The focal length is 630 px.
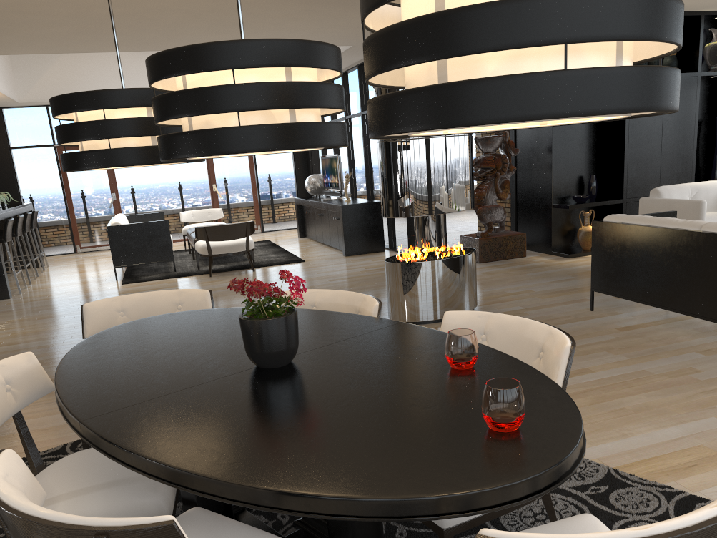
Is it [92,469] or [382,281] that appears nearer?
[92,469]

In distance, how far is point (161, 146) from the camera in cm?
173

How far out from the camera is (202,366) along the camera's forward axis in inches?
79.9

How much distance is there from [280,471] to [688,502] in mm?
1839

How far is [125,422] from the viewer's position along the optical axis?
1.61 m

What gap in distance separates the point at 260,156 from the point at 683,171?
26.6 ft

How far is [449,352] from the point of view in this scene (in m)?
1.80

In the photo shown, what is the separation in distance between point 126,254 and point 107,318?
5948 millimetres

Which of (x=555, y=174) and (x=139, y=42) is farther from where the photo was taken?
(x=555, y=174)

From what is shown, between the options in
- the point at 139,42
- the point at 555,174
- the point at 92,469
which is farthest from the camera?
the point at 555,174

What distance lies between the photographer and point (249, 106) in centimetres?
159

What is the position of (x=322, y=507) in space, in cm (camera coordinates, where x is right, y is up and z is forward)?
(-7, -46, 117)

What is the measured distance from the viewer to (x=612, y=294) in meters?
4.97

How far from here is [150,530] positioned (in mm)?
1060

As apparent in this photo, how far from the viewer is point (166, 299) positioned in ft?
10.5

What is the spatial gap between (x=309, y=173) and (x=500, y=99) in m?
12.7

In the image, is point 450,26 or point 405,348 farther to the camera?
point 405,348

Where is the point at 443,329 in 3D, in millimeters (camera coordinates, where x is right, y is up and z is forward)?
(319, -227, 2359)

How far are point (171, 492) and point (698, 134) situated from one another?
8624mm

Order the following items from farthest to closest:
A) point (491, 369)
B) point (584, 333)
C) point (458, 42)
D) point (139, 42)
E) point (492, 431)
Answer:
point (139, 42), point (584, 333), point (491, 369), point (492, 431), point (458, 42)

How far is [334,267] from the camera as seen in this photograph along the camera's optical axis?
842cm

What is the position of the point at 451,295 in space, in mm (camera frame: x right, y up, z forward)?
(773, -225, 5255)

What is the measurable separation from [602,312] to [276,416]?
422cm
